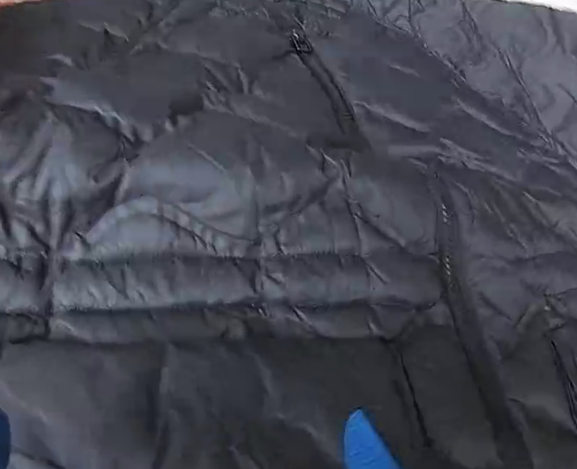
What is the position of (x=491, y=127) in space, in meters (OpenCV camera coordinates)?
(0.155, -0.081, 0.344)

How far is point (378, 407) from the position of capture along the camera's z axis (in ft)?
0.56

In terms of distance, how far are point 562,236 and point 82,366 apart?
0.856 ft

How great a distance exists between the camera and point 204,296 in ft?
0.59

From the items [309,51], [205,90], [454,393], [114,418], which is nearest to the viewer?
[114,418]

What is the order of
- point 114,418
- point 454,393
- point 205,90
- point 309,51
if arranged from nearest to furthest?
point 114,418, point 454,393, point 205,90, point 309,51

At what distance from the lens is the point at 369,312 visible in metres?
0.20

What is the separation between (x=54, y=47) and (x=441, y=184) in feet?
0.80

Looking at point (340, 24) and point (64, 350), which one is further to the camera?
point (340, 24)

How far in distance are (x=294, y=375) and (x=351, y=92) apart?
0.21 meters

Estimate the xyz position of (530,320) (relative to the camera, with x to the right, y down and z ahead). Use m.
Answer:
(0.126, 0.039, 0.229)

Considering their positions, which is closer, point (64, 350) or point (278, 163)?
point (64, 350)

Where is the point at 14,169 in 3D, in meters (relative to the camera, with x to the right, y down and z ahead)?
(-0.112, -0.029, 0.181)

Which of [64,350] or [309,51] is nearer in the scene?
[64,350]

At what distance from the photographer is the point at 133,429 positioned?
139 millimetres

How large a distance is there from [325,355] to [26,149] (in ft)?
0.49

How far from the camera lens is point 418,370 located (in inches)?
7.49

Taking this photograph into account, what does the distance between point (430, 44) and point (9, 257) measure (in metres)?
0.38

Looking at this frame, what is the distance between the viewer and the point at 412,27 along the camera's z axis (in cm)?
42.7

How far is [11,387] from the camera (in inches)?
5.32

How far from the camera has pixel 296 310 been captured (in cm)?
19.2

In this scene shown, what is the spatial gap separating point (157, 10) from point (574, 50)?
363 mm

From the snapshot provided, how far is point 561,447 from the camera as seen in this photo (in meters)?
0.19
